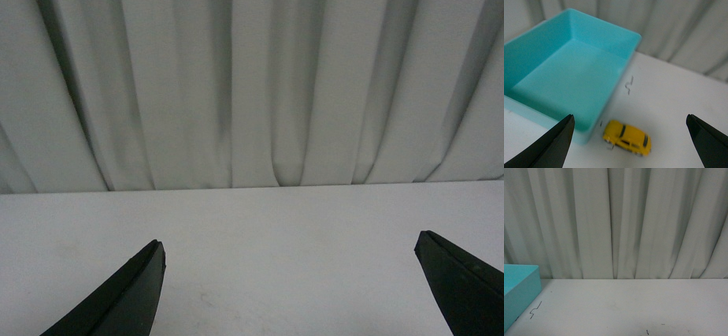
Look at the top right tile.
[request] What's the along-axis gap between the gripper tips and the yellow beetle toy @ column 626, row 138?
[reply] Approximately 10.9cm
